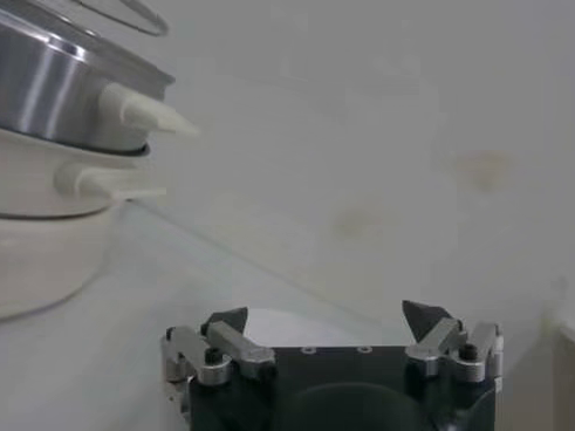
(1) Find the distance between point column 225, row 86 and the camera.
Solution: 663 mm
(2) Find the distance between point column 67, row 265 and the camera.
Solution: 325 mm
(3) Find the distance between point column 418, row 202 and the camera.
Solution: 627 mm
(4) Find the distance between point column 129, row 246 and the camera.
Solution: 525 mm
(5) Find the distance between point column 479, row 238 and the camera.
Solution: 620 mm
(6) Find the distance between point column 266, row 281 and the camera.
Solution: 624 mm
